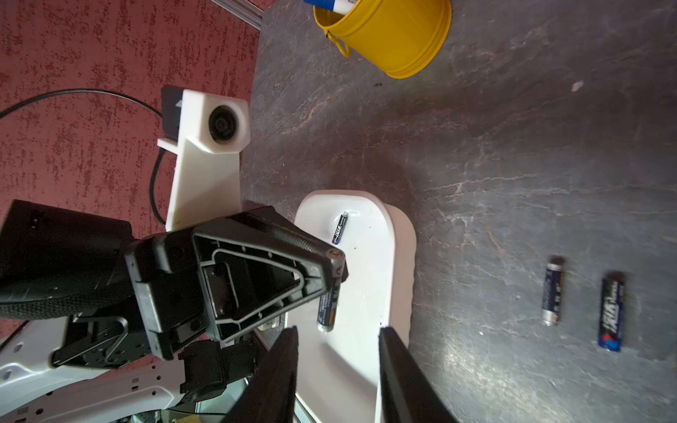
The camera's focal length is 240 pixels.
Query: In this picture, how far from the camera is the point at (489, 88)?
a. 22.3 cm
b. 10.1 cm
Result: a. 22.3 cm
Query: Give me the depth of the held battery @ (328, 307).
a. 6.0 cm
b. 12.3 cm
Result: b. 12.3 cm
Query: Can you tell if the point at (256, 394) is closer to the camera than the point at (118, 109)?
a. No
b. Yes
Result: b. Yes
